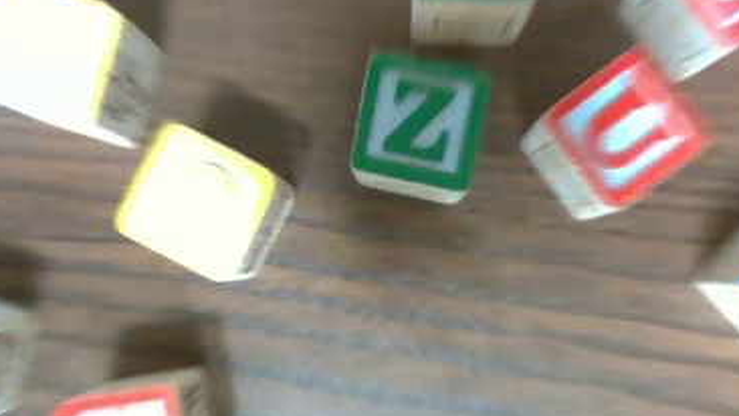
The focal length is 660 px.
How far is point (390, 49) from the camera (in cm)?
18.8
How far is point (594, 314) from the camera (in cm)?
19.4
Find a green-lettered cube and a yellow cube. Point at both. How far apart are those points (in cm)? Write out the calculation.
Green-lettered cube: at (425, 99), depth ≈ 15.9 cm
Yellow cube: at (204, 206), depth ≈ 15.9 cm
Offset across the image ≈ 5.9 cm
Depth offset = 15.9 − 15.9 = 0.0 cm
Straight-line distance = √(offset across the image² + depth offset²) = √(5.9² + 0.0²) = 5.9 cm
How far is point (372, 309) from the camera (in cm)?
19.2
